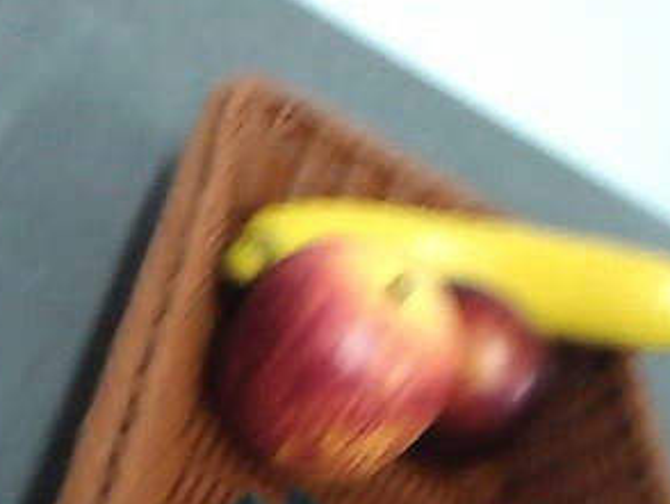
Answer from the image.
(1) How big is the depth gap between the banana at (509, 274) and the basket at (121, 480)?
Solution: 17.9 cm
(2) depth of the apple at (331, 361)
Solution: 29.1 cm
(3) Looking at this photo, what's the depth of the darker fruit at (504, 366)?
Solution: 35.0 cm
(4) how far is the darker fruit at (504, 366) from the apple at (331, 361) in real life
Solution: 8.3 cm
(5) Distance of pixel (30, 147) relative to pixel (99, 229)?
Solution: 4.7 cm
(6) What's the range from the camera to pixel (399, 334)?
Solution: 29.8 cm
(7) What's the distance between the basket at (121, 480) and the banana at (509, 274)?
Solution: 21.3 cm
